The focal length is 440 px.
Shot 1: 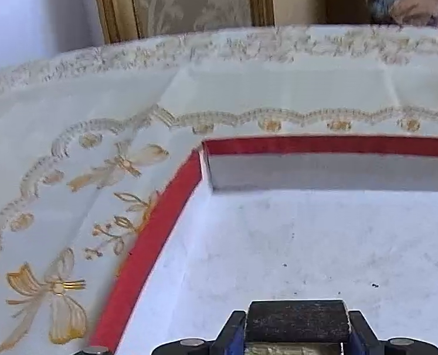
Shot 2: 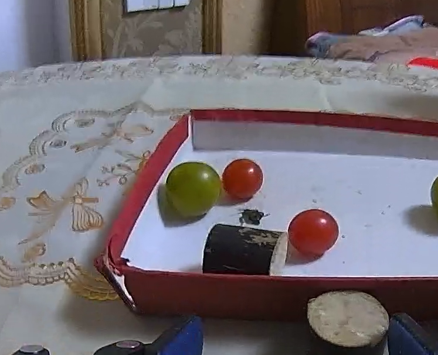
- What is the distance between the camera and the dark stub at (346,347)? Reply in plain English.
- It's about 0.146m away.
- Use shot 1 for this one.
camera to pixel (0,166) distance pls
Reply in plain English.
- That's 0.354m.
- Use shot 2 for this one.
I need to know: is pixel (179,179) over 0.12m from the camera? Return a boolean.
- True
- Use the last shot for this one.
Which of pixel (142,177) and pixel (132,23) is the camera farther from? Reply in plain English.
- Pixel (132,23) is further.
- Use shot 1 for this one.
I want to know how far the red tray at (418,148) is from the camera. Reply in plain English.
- Its depth is about 0.227m.
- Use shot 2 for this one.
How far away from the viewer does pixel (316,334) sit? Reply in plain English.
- Around 0.152m.
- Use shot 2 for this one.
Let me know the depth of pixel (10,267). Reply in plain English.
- Its depth is about 0.236m.
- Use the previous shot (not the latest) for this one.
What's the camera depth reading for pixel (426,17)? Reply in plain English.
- Close to 0.887m.
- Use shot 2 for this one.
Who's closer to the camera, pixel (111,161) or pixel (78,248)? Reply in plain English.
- Pretty sure it's pixel (78,248).
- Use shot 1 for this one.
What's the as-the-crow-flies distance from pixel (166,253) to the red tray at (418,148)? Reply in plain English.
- ~0.147m
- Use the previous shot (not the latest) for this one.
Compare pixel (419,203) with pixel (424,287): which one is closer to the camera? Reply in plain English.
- Pixel (424,287) is the nearer one.
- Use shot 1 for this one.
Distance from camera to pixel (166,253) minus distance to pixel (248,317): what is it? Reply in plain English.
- 0.073m behind.
